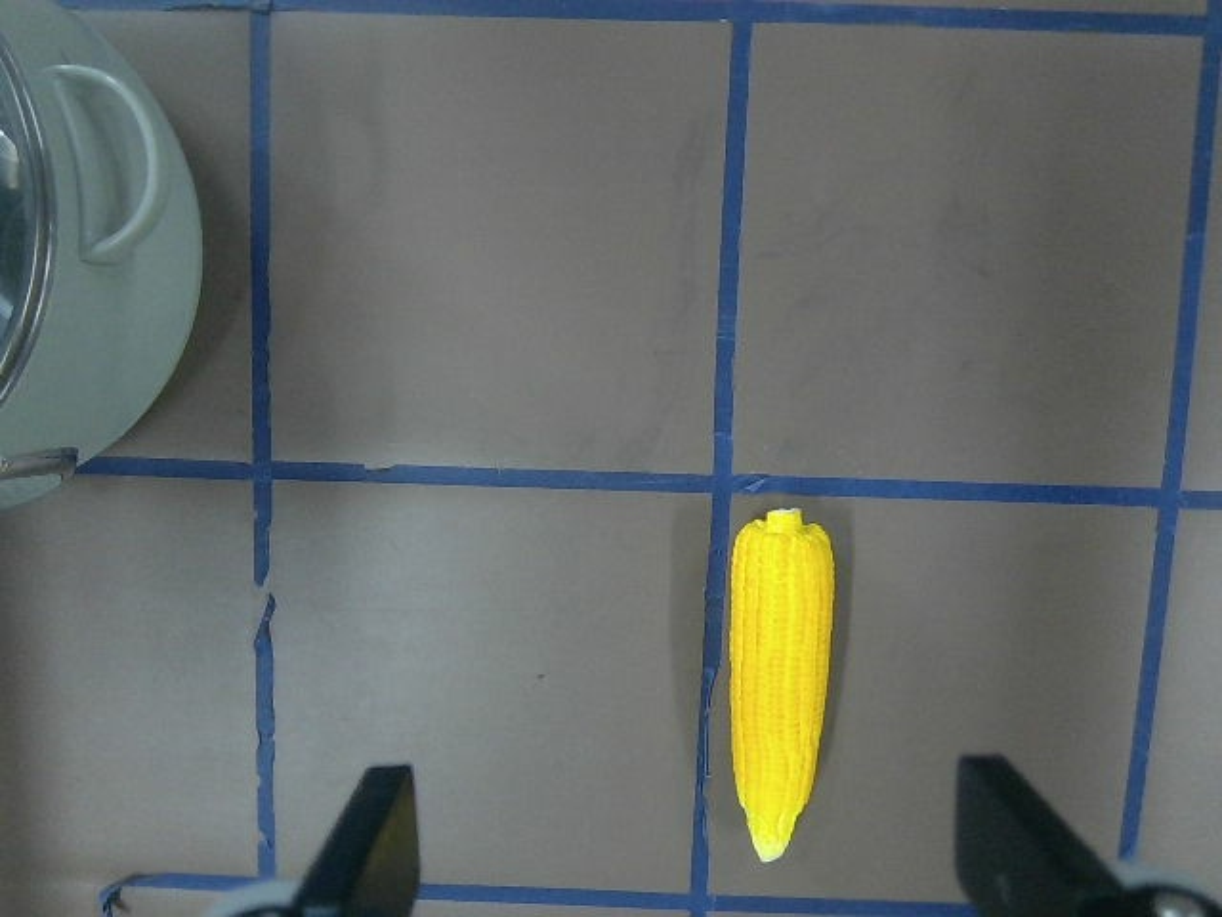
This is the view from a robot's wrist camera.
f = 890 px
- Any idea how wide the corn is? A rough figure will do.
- 0.05 meters
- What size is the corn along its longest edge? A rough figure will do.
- 0.18 meters
